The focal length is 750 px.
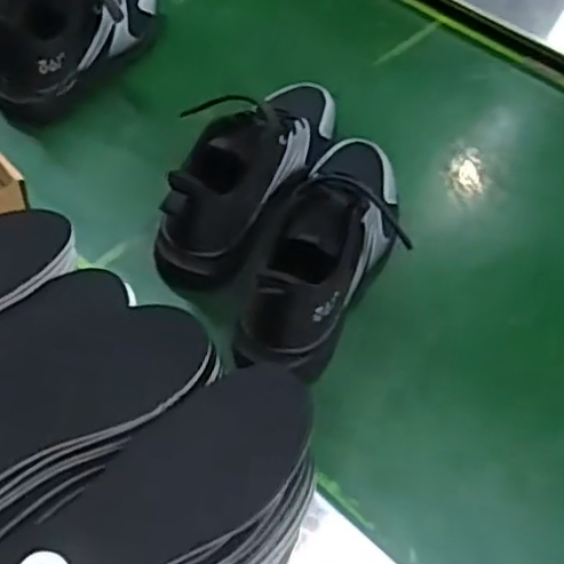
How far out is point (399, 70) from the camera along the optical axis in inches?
32.37

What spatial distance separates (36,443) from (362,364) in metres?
0.283

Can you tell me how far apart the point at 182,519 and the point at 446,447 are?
24.2 centimetres

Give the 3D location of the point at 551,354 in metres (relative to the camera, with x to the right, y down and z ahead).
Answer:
(0.216, 0.057, 0.619)

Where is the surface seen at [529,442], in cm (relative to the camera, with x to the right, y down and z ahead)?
(18.9, 12.2, 59.2)

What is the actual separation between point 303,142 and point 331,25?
259 millimetres

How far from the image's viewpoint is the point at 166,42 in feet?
2.739

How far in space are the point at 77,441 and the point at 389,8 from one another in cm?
67.6

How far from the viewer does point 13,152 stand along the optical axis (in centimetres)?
71.8

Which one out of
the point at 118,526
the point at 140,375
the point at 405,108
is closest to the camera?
the point at 118,526

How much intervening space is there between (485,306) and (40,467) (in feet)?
1.281

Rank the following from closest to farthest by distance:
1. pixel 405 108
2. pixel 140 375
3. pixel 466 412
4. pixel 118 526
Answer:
pixel 118 526
pixel 140 375
pixel 466 412
pixel 405 108

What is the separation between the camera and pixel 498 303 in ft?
2.112

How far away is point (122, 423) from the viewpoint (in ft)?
1.399

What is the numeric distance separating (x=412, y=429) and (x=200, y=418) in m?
0.214

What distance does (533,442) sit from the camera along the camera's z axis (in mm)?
592

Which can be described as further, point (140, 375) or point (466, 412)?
point (466, 412)

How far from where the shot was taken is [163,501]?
42.7 centimetres

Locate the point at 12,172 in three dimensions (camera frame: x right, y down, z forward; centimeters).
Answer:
(-19.8, -8.1, 54.1)

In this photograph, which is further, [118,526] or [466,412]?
[466,412]

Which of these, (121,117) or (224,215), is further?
(121,117)

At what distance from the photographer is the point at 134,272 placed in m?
0.654

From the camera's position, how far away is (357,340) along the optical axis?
2.049 ft
